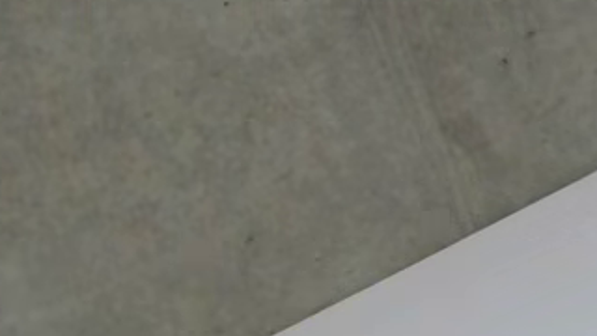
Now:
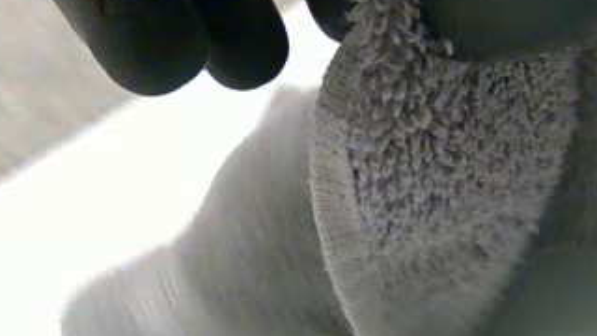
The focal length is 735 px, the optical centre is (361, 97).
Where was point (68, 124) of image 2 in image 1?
out of view
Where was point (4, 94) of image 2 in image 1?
[182, 305]
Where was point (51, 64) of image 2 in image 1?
[226, 281]
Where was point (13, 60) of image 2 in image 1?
[195, 276]
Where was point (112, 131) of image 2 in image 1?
out of view
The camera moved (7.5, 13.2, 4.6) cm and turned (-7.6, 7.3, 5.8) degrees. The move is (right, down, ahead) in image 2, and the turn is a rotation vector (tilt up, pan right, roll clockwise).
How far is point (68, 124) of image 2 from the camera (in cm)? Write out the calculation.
In image 1: out of view, so can't triangulate
Estimated depth: about 68.5 cm
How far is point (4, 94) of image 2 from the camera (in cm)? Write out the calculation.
In image 1: (182, 305)
Lens distortion: small
Corrected for the turn = (182, 305) rotated by (7.6, -7.3, -5.8) degrees = (104, 230)
Parallax in y = 230 - 94 = 136 px
Pixels from centre = 230 - 97 = 133 px
Depth = (focal length * move down - pixels from centre * move ahead) / parallax = (735 * 13.2 - 133 * 4.6) / 136 = (9702 - 611.8) / 136 = 9090.2 / 136 = 66.8 cm
